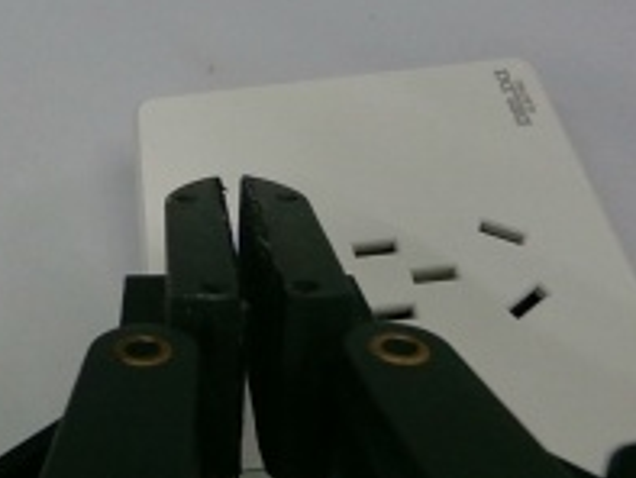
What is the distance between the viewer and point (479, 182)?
14.2 centimetres

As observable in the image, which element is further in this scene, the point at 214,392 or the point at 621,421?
the point at 621,421

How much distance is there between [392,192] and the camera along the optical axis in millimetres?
139

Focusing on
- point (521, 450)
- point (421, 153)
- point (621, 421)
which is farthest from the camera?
point (421, 153)

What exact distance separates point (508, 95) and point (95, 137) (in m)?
0.095

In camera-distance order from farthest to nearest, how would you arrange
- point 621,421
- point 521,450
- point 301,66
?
point 301,66, point 621,421, point 521,450

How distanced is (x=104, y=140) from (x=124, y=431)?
124 mm

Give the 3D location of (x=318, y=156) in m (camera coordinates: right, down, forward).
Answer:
(0.000, -0.016, 0.142)

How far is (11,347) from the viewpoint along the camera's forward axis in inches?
5.53

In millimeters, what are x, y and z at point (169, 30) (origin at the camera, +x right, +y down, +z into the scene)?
(-41, -58, 189)

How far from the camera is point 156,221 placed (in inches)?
4.71

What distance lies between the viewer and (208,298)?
7.4 centimetres

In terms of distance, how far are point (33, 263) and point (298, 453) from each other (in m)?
0.096

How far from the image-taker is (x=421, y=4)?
20.1cm

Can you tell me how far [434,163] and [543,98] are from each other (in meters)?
0.029

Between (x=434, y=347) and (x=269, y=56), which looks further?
(x=269, y=56)

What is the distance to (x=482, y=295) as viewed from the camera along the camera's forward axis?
0.130 m

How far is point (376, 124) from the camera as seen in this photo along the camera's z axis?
5.78 inches

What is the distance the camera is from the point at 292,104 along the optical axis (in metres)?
0.148

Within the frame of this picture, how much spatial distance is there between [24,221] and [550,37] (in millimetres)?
144

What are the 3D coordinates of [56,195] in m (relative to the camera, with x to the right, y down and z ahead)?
(-0.062, -0.010, 0.160)

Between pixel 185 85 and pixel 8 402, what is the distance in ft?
0.297

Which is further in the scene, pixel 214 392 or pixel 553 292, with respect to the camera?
pixel 553 292
